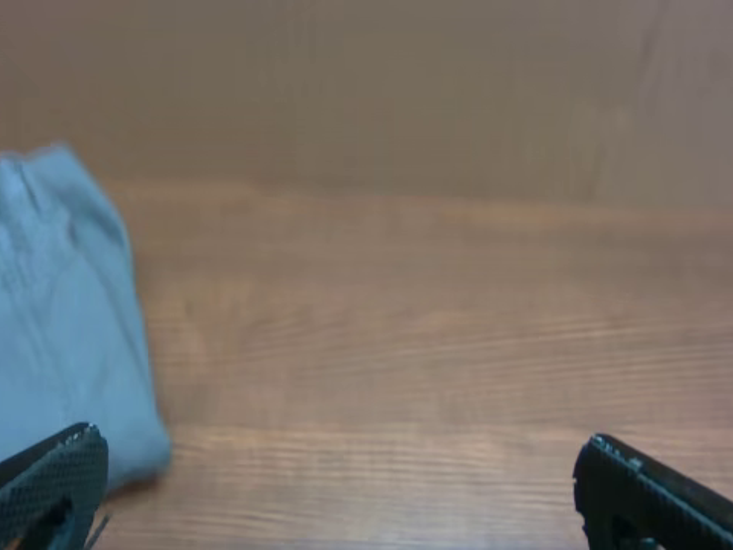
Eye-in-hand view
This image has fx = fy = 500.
How far away along the pointing direction is the grey cloth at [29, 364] from the gripper fingertips? In inches, please.
5.1
In this picture, the grey cloth is left of the gripper or right?
left
